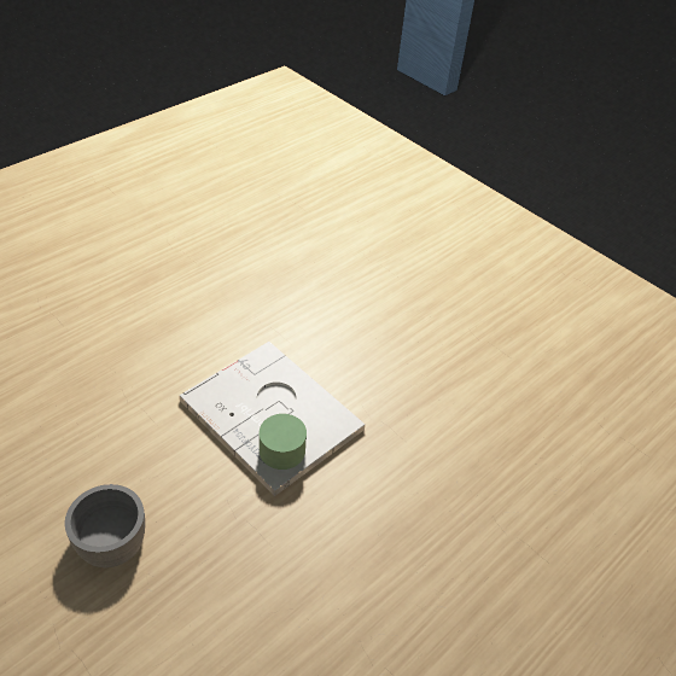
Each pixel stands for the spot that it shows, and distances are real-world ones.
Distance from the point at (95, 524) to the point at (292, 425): 18 cm
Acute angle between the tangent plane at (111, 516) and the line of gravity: 88°
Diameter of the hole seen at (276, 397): 4 cm
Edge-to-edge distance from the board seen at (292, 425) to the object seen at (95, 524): 9 cm
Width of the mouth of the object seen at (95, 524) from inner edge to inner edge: 5 cm
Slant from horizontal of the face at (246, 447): 0°
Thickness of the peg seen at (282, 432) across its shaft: 4 cm
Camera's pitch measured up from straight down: 44°
